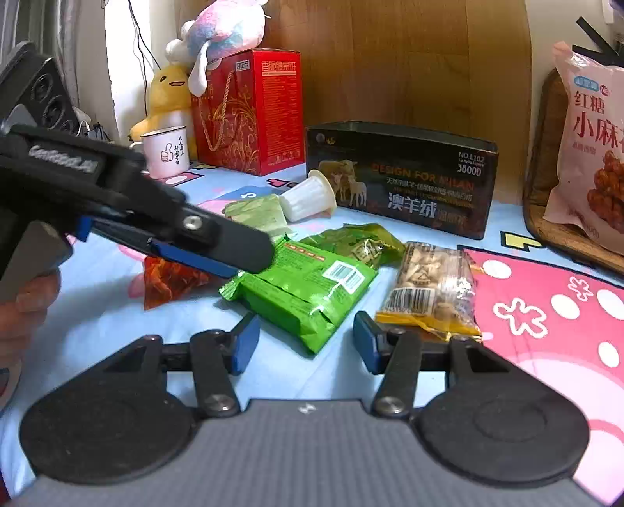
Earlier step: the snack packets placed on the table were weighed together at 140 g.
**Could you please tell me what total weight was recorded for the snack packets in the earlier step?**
140 g

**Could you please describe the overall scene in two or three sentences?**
A robot gripper is poised over a table with a colourful cartoon cloth, where several small snack packets and a white plastic cup are lying. Behind them are boxes, a mug and plush toys, with a wooden panel at the back. Another black gripper-like device, held by a hand, reaches in from the left.

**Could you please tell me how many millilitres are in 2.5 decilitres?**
There are 250 millilitres in 2.5 decilitres.

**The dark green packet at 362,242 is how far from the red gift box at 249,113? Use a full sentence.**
The distance of the red gift box at 249,113 from the dark green packet at 362,242 is about 293 millimetres.

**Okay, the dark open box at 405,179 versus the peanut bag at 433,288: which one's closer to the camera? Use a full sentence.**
Measured from the camera, the closer of the dark open box at 405,179 and the peanut bag at 433,288 is the peanut bag.

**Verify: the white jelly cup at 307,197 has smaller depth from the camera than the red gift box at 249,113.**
Yes.

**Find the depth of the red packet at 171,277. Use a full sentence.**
Measured from the camera, the red packet at 171,277 is 199 millimetres away.

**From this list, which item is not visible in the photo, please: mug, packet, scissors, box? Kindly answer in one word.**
Scissors

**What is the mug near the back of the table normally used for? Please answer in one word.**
Drinking

